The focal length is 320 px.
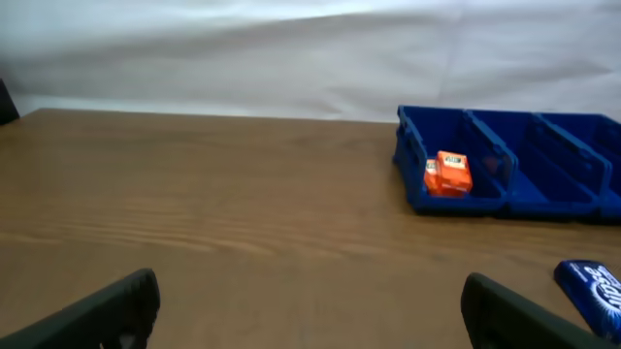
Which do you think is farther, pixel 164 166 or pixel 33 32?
pixel 33 32

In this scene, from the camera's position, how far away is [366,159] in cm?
48.6

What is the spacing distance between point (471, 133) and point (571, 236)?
16.2cm

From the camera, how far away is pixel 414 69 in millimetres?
526

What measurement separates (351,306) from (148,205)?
0.871 feet

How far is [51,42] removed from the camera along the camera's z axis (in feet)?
1.760

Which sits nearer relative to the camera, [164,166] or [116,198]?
[116,198]

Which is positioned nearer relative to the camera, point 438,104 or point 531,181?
point 531,181

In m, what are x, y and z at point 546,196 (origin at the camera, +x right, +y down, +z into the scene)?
(0.315, 0.027, 0.403)

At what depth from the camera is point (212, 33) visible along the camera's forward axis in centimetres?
51.0

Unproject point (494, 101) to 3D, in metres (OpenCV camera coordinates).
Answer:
(0.337, -0.131, 0.551)

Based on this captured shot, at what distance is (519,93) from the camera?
542 millimetres

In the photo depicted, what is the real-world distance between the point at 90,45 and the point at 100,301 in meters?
0.612

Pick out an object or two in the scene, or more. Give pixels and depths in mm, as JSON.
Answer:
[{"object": "orange boxes", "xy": [448, 174], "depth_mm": 373}, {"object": "tray", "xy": [456, 202], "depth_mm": 359}]

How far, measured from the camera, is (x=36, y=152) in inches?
18.83

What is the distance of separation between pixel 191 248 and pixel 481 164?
13.85 inches

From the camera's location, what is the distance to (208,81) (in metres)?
0.558

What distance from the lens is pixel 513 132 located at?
456 mm
